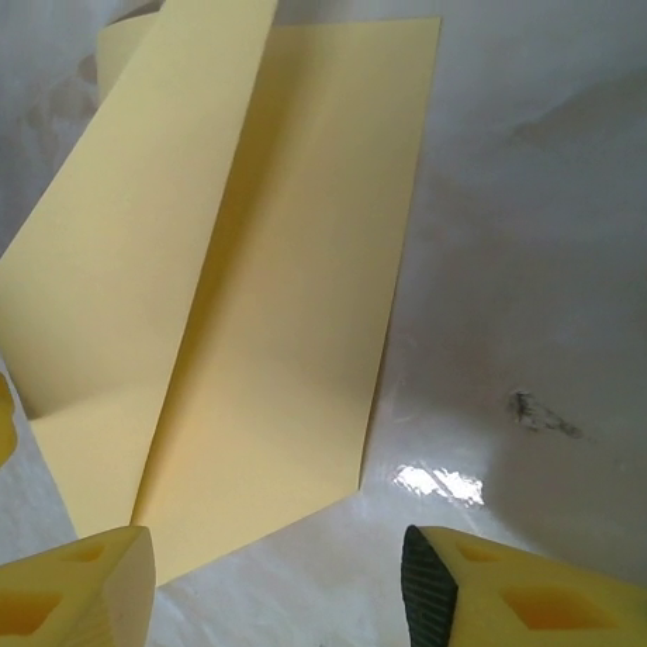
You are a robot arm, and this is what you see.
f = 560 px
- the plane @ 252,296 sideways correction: 7 mm left
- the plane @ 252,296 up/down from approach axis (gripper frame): 26 mm up
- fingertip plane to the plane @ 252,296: 53 mm
